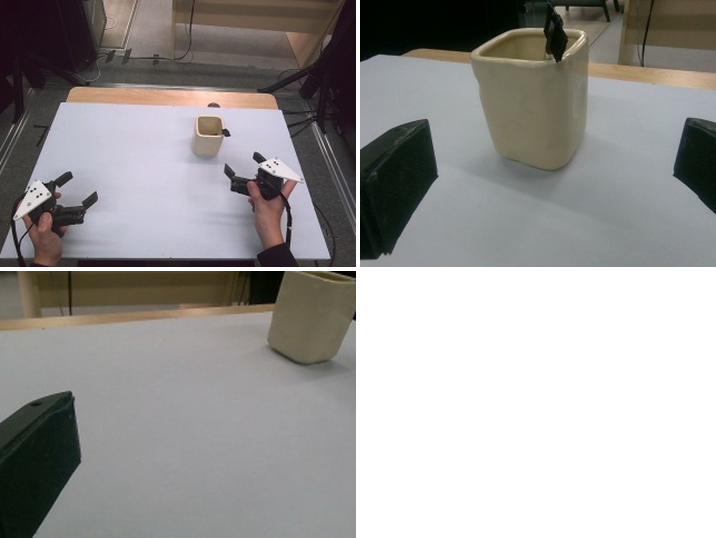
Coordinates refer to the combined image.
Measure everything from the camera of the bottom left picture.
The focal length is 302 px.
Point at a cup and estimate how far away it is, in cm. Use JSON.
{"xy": [314, 316], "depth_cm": 35.8}
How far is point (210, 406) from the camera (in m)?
0.284
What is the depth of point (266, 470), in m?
0.223
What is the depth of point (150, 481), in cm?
20.0
